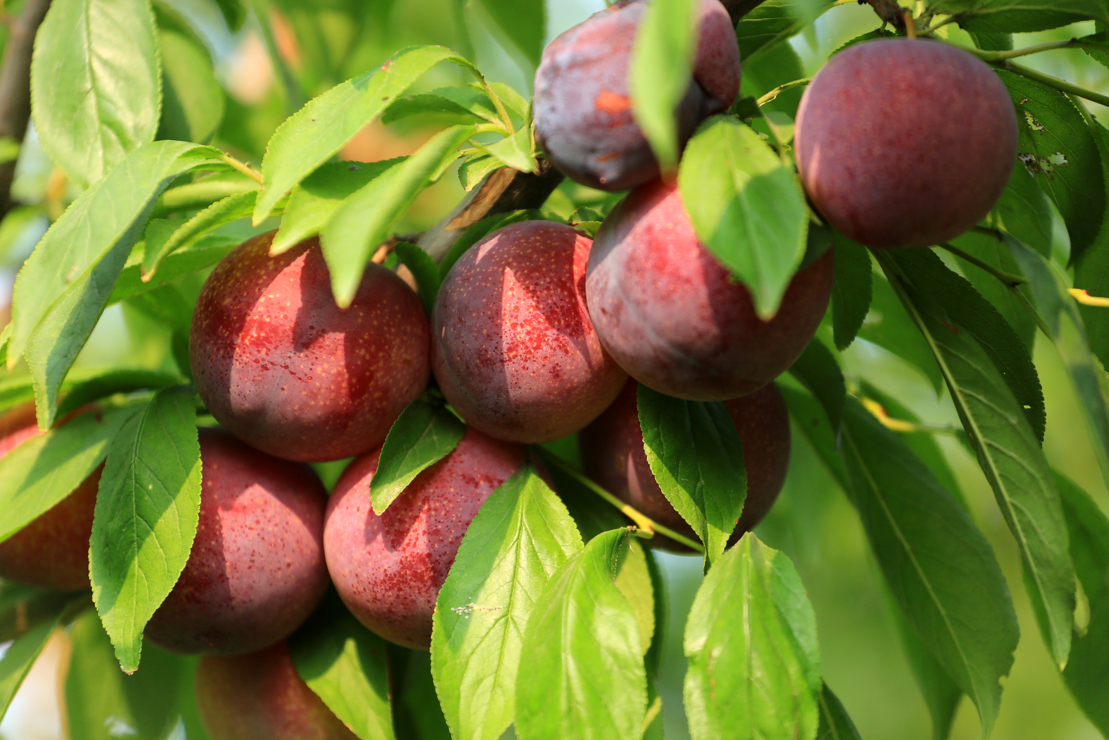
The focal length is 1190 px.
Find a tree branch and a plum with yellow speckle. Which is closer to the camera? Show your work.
Tree branch: at (492, 203), depth ~ 29.1 cm
Plum with yellow speckle: at (306, 352), depth ~ 26.0 cm
Comparison: 26.0 < 29.1
Closer: plum with yellow speckle
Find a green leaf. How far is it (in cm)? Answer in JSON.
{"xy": [995, 437], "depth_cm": 24.5}
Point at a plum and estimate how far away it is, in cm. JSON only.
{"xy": [690, 304], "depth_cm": 21.6}
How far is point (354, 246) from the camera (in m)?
0.198
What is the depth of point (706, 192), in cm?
19.8
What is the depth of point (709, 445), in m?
0.254
